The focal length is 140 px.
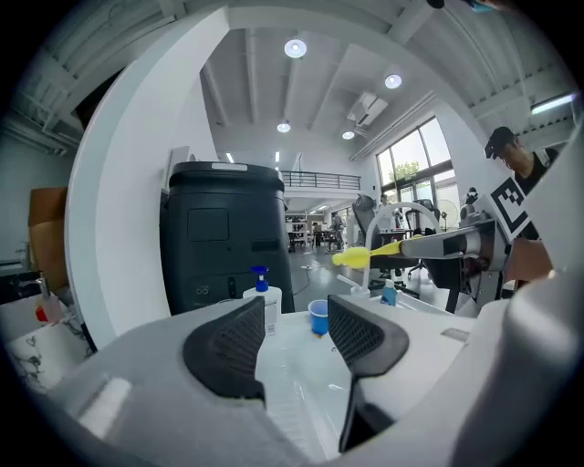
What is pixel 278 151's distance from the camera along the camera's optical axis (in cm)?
550.2

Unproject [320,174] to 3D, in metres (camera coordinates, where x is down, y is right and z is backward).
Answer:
(-2.470, 1.182, -6.144)

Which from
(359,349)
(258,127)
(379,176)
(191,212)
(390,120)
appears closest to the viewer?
(359,349)

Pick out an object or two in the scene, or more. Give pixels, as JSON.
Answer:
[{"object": "white pump bottle", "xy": [266, 302]}]

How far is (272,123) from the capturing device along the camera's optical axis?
4959 millimetres

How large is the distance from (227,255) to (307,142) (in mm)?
6439

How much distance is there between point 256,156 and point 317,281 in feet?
18.00

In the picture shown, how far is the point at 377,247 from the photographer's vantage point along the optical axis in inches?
52.23

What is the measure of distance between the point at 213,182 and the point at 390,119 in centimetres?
596.2

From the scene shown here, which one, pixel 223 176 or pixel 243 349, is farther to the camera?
pixel 223 176

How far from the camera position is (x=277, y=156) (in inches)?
220.22

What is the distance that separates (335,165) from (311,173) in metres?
1.29

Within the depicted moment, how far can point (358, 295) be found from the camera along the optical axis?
33.6 centimetres

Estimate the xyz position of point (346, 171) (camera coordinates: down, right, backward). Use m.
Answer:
(-2.759, 2.519, -6.342)

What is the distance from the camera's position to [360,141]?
5562 mm

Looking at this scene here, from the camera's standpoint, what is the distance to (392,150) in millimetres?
4621

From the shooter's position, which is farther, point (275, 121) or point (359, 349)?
point (275, 121)

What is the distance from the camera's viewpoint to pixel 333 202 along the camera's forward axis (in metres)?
6.58
